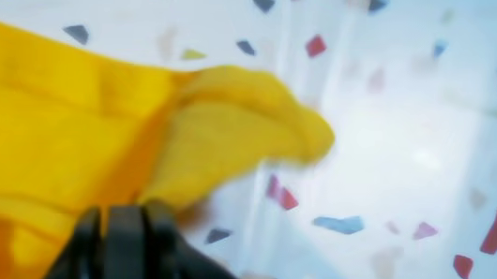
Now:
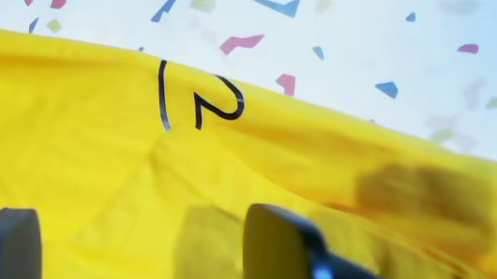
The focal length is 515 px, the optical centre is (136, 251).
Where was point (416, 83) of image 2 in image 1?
[154, 12]
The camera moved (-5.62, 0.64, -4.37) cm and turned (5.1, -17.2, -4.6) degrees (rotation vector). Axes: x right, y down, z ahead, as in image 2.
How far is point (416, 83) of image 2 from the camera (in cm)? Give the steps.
Same point in image 1: (154, 12)
Lens distortion: small
Without the rotation = (154, 12) rotated by (-5.1, 17.2, 4.6) degrees = (330, 62)
Disparity in x = 330 - 416 = -86 px
Pixels from centre = 330 - 136 = 194 px
Depth = (focal length × move right - pixels from centre × move ahead) / disparity = (515 × (-5.62) - 194 × (-4.37)) / (-86) = (-2894.3 - (-847.78)) / (-86) = -2046.52 / (-86) = 23.8 cm
